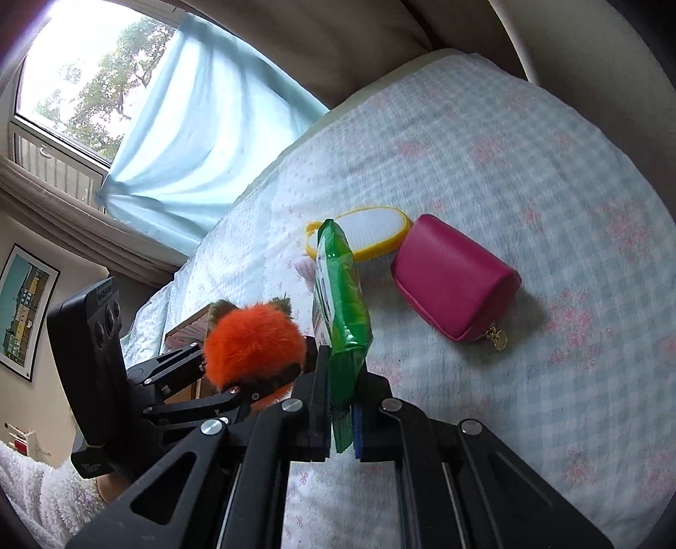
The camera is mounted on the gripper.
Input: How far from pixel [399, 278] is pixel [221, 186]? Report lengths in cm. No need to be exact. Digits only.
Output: 113
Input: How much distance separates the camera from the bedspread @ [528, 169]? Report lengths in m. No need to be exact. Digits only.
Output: 0.18
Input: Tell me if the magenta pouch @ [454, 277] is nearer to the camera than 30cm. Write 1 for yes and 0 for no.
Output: 1
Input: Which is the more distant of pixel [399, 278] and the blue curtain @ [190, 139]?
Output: blue curtain @ [190, 139]
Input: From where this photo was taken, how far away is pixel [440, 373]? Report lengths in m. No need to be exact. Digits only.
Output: 0.19
